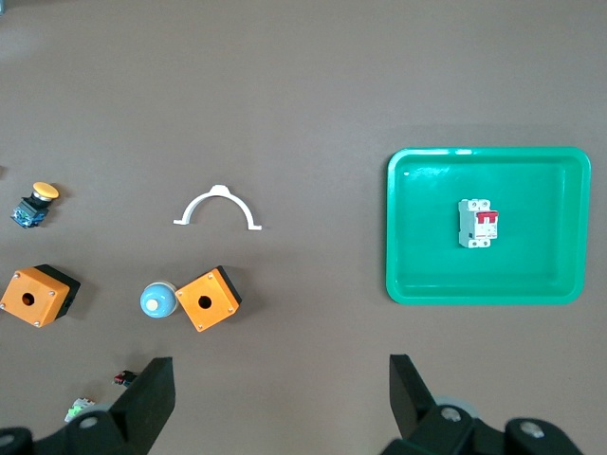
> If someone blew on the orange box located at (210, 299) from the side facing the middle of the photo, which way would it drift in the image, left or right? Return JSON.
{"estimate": "left"}
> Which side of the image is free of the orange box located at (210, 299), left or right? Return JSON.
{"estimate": "right"}
